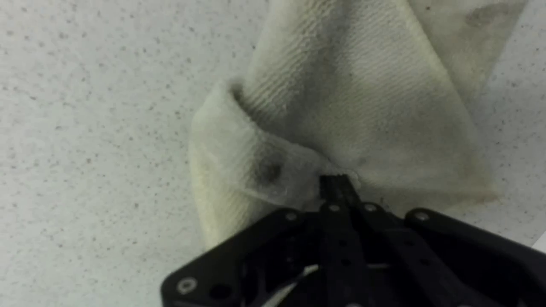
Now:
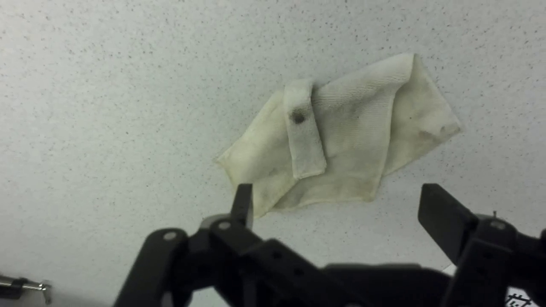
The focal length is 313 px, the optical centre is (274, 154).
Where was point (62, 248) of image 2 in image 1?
out of view
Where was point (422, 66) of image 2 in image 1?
out of view
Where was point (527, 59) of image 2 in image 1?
out of view
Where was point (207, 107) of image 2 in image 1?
out of view
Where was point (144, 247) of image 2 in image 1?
on the gripper
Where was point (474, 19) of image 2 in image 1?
out of view
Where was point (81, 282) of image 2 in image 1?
out of view
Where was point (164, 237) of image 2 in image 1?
on the gripper
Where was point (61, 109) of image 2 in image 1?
out of view
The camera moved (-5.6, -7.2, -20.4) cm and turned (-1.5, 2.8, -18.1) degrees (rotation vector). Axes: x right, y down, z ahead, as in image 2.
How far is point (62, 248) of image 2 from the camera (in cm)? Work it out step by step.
Match in image 1: out of view, so can't triangulate
Depth ≈ 42.2 cm
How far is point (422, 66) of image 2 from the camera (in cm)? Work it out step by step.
Match in image 1: out of view, so can't triangulate
Depth ≈ 28.0 cm
